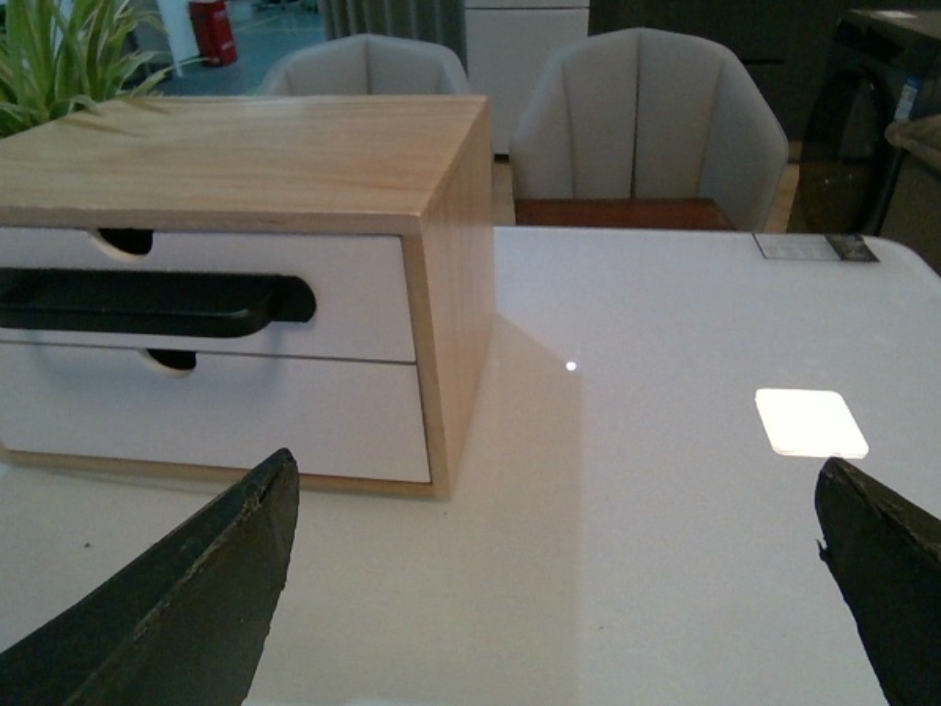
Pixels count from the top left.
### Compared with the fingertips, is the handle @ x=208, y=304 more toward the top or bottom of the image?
top

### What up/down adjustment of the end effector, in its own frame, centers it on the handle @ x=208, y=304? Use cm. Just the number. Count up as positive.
-8.5

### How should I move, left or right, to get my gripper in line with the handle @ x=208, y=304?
left

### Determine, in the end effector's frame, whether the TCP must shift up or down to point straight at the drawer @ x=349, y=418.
down

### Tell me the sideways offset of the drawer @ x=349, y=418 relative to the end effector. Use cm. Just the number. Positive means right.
-10.8

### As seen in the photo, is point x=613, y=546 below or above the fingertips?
below

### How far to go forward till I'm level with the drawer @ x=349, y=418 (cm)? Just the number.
24.4

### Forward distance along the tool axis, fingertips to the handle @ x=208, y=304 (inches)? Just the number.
8.8

